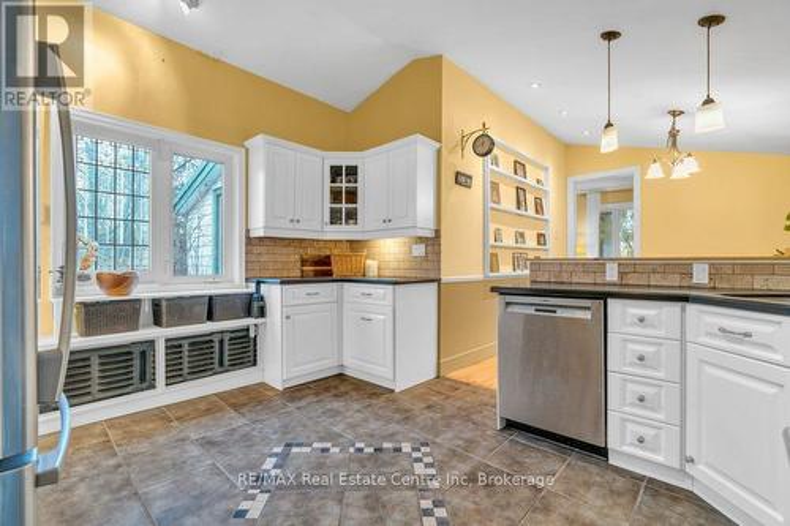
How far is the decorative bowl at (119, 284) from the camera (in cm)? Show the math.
Opposite edges: (95, 280), (138, 279)
True size ~ 29.7 cm
Size in pixels = sqrt((138 - 95)**2 + (280 - 279)**2) = 43 px
Focal length ~ 380 px
Depth = focal length * true size / size in pixels = 380 * 29.7 / 43 = 262.5 cm
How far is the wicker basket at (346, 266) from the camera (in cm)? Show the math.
Opposite edges: (331, 265), (365, 265)
True size ~ 35.7 cm
Size in pixels = 365 - 331 = 34 px
Depth = focal length * true size / size in pixels = 380 * 35.7 / 34 = 399.0 cm
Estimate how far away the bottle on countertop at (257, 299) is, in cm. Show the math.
Opposite edges: (257, 280), (257, 318)
True size ~ 33.0 cm
Size in pixels = 318 - 280 = 38 px
Depth = focal length * true size / size in pixels = 380 * 33.0 / 38 = 330.0 cm
